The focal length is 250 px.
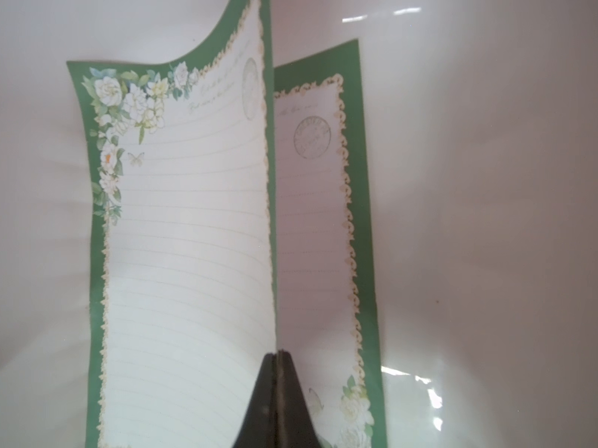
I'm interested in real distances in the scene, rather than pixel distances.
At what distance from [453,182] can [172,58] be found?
0.509ft

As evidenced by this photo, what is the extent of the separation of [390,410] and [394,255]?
0.230ft

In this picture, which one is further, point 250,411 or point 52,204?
point 52,204

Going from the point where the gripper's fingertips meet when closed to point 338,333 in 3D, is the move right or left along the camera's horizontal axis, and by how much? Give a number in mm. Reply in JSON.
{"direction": "right", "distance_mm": 26}

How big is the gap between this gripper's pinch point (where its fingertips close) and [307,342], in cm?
4.4

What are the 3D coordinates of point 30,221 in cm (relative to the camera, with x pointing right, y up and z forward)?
(-15.7, 0.1, 13.6)

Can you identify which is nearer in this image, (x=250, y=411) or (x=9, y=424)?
(x=250, y=411)

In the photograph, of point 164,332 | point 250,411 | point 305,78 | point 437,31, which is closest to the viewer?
point 250,411

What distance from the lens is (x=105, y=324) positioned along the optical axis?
165mm

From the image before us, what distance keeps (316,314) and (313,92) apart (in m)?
0.107

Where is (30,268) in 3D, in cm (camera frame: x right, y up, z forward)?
(-15.8, -2.5, 13.7)

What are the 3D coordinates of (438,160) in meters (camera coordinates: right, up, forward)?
(0.059, 0.025, 0.111)

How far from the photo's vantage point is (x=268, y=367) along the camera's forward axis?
0.083 metres

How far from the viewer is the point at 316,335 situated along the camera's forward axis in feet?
0.442

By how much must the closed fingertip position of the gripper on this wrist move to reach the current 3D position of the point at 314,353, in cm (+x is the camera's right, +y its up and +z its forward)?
(1.4, -1.5, 4.1)

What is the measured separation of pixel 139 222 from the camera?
0.156 meters

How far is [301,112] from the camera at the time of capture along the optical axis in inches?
5.06

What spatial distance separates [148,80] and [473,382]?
0.723ft

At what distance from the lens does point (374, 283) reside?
0.407 ft

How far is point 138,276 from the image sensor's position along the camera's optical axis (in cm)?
15.9

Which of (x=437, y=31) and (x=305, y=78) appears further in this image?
(x=305, y=78)

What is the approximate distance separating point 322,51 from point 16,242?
0.637 feet

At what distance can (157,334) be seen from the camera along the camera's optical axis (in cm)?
15.6

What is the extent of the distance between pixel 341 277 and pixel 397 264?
0.027 meters

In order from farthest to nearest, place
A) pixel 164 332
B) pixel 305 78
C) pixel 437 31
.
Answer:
pixel 164 332, pixel 305 78, pixel 437 31

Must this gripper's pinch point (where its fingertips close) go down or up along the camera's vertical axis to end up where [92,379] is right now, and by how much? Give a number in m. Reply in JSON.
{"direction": "down", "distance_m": 0.049}

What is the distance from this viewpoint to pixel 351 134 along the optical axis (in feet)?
0.404
